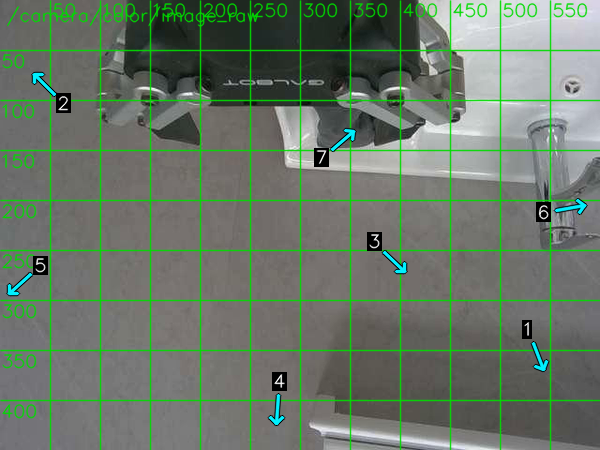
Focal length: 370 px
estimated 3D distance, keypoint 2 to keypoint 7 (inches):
27
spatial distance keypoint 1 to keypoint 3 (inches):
10
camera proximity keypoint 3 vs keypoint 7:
keypoint 7
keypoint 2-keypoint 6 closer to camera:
keypoint 6
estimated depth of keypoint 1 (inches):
21
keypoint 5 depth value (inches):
25
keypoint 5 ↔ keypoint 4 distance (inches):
20
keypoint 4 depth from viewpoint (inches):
22
